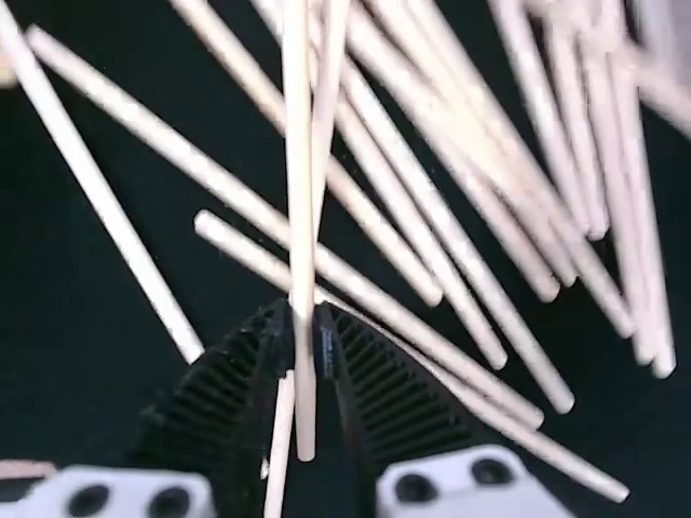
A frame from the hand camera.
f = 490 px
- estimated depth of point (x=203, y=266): 146 mm.
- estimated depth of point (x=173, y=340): 152 mm.
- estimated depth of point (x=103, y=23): 123 mm.
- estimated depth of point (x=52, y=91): 126 mm.
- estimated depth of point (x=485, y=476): 77 mm.
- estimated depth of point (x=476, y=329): 162 mm.
